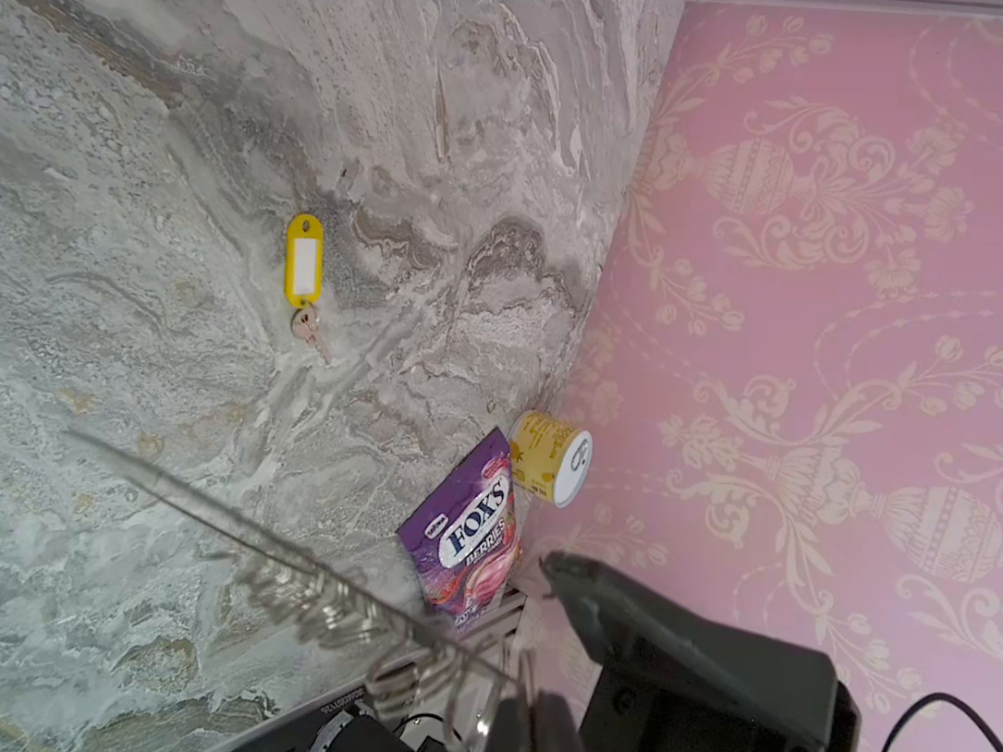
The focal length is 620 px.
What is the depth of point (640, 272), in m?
0.75
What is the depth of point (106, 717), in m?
0.32
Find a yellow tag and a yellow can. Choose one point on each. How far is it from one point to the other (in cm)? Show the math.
Yellow tag: pixel (305, 226), depth ≈ 33.7 cm
Yellow can: pixel (552, 445), depth ≈ 59.3 cm
Offset in the image plane ≈ 19.7 cm
Depth offset = 59.3 − 33.7 = 25.6 cm
Total distance = √(offset in the image plane² + depth offset²) = √(19.7² + 25.6²) = 32.3 cm
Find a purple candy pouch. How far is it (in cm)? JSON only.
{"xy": [459, 534], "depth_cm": 53.7}
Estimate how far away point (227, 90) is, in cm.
28.3
